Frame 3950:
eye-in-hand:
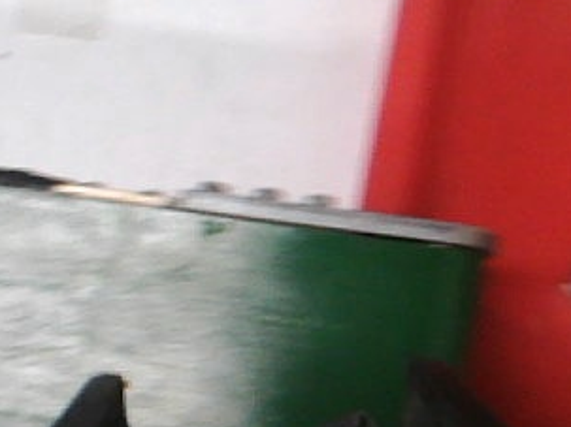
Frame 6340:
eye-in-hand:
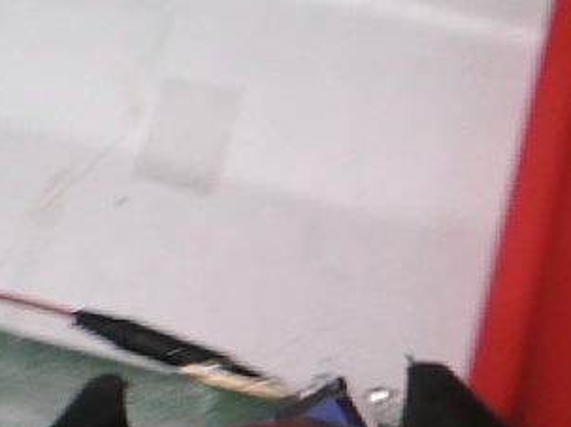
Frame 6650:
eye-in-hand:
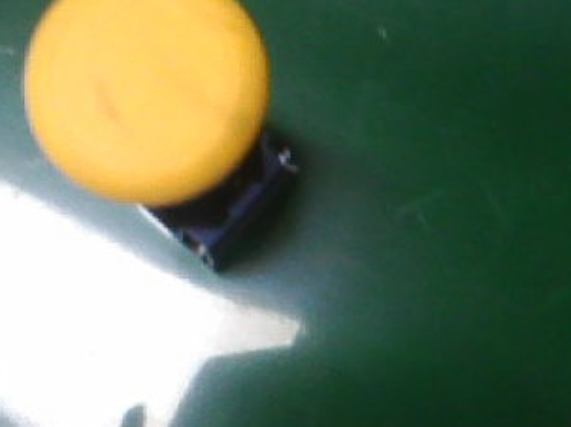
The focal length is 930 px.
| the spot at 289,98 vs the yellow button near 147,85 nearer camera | yellow button near 147,85 |
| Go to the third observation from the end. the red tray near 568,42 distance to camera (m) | 0.309 |
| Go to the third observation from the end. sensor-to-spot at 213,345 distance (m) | 0.221 |
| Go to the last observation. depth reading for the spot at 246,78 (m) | 0.128 |
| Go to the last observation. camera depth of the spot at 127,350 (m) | 0.207 |
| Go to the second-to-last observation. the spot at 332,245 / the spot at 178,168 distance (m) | 0.061 |
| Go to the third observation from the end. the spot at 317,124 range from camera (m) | 0.302 |
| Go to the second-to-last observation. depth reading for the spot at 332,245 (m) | 0.315 |
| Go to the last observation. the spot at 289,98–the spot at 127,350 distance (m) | 0.068 |
